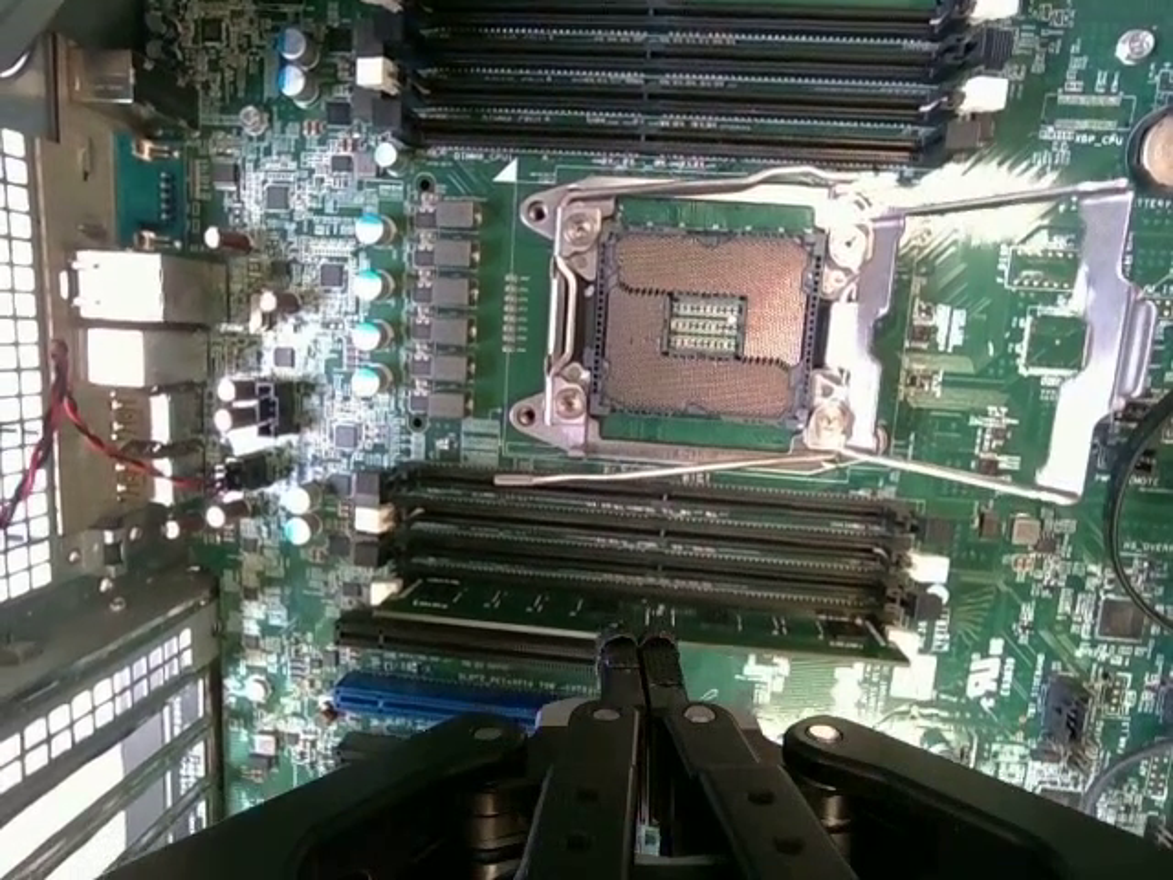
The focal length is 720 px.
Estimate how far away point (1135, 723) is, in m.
0.199
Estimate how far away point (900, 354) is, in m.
0.191
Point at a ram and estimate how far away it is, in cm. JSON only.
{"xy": [768, 624], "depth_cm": 19.5}
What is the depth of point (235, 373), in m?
0.212
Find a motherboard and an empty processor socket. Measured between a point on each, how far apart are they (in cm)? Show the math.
Motherboard: at (1027, 329), depth: about 18.7 cm
Empty processor socket: at (706, 329), depth: about 19.5 cm
Difference in the image plane: about 8.3 cm
Depth difference = 19.5 - 18.7 = 0.8 cm
Total distance = sqrt(difference in the image plane^2 + depth difference^2) = sqrt(8.3^2 + 0.8^2) = 8.3 cm
